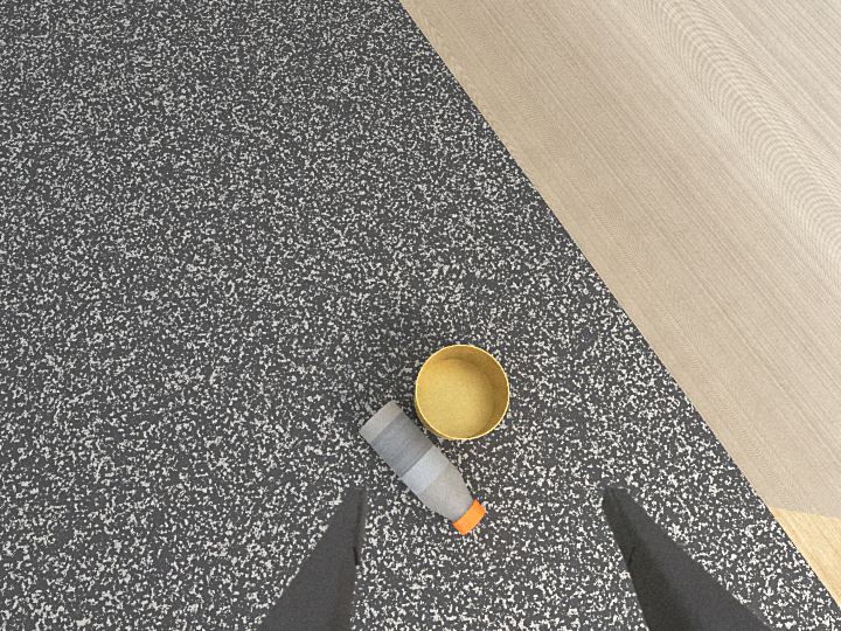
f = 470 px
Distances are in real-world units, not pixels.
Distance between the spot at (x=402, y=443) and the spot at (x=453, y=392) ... 8 cm
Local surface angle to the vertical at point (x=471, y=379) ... 90 deg
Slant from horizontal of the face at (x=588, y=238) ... 90 deg
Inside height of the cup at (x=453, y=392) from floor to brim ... 7 cm
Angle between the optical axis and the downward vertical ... 16 deg
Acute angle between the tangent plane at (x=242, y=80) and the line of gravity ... 90 deg
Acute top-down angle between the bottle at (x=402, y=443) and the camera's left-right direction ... 46 deg
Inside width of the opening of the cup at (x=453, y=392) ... 8 cm
